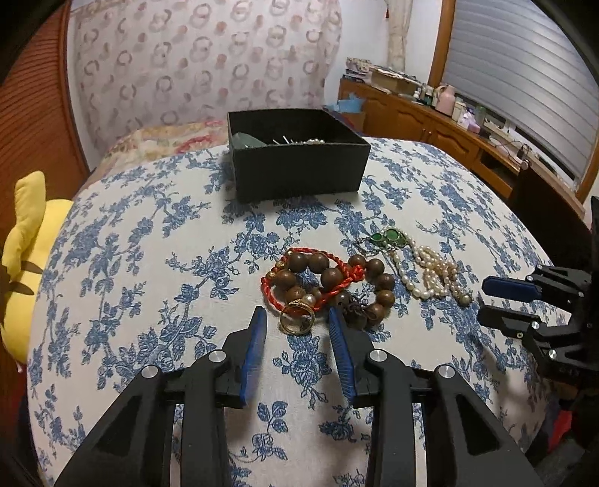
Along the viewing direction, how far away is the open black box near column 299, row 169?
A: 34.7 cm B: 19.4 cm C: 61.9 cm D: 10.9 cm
B
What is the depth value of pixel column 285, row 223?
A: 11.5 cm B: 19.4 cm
B
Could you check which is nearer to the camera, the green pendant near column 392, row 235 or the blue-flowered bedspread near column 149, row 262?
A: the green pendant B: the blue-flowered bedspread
B
